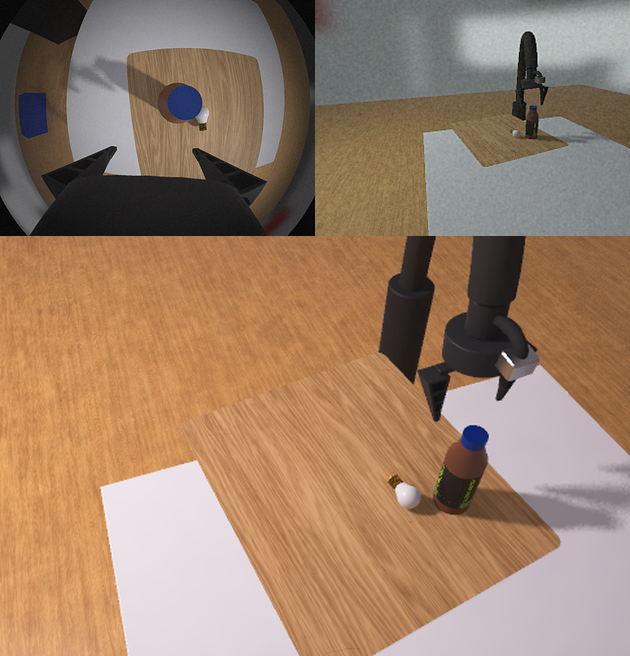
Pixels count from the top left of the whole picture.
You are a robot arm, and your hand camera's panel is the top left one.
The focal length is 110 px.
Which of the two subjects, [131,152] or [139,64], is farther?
[131,152]

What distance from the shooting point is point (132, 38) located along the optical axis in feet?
0.677

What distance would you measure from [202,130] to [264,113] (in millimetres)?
231

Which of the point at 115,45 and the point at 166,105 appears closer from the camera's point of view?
the point at 166,105

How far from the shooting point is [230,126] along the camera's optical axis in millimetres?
223

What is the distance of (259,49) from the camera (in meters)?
0.187

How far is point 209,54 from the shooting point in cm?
20.4

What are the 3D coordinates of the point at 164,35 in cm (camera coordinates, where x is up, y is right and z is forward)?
(19.1, 1.7, 20.3)

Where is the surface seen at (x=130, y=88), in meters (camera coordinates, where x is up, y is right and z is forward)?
(0.062, -0.057, 0.222)

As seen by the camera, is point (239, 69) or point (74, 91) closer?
point (239, 69)

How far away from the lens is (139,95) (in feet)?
0.733

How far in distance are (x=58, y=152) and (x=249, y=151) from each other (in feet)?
6.900

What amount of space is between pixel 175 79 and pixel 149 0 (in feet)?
0.892

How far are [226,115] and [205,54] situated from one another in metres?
0.150

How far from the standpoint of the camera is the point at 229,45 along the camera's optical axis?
0.196m

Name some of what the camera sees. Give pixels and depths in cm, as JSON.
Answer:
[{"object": "bottle", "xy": [179, 103], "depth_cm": 9.0}, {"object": "bulb", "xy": [202, 118], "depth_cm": 19.6}]

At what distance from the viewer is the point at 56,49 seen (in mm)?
959

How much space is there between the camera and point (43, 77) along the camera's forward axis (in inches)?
40.28
